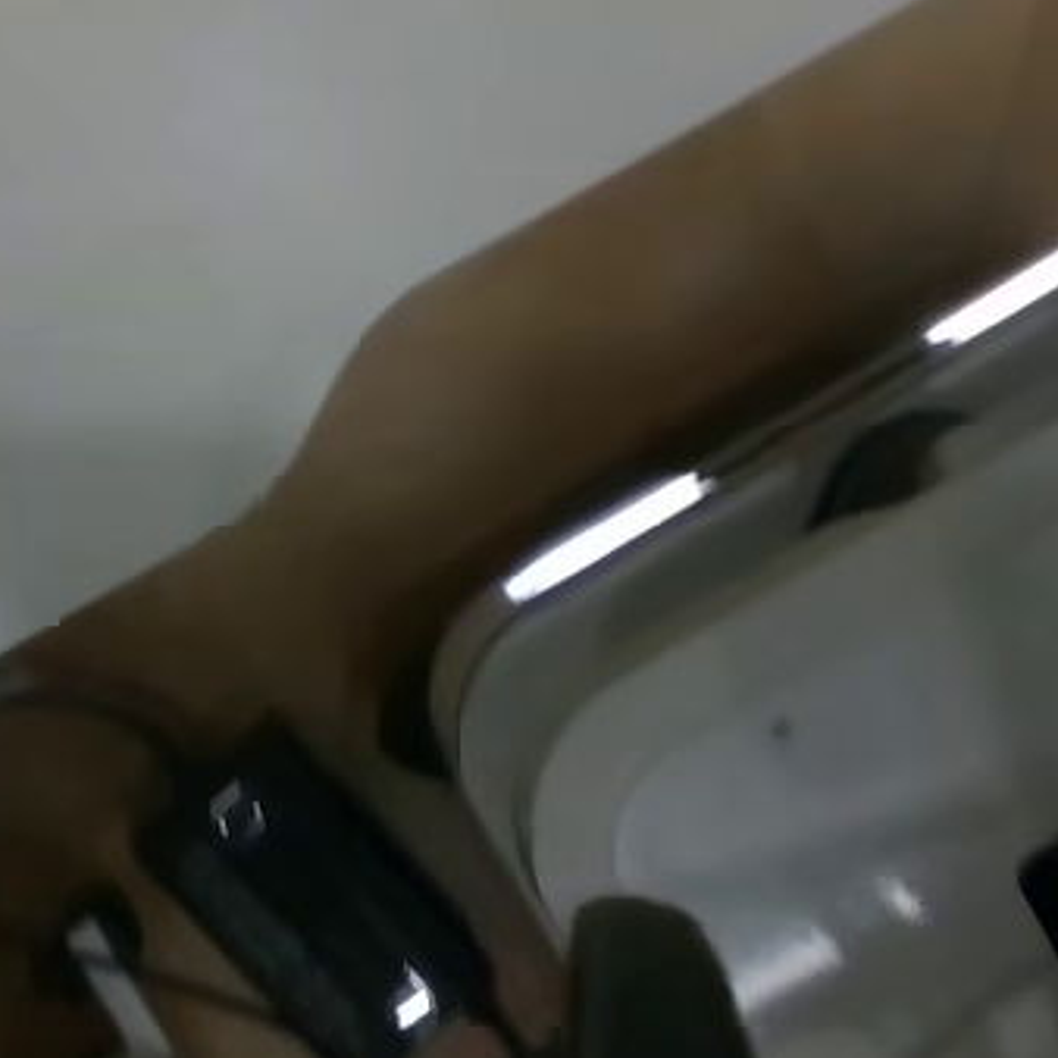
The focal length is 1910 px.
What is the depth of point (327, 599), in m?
1.312
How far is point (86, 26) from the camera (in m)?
0.414
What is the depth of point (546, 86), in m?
0.423
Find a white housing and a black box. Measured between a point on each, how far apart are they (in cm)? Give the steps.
White housing: at (884, 705), depth ≈ 73.9 cm
Black box: at (323, 906), depth ≈ 133.1 cm
Offset across the image ≈ 26.6 cm
Depth offset = 133.1 - 73.9 = 59.2 cm
Straight-line distance = √(offset across the image² + depth offset²) = √(26.6² + 59.2²) = 64.9 cm
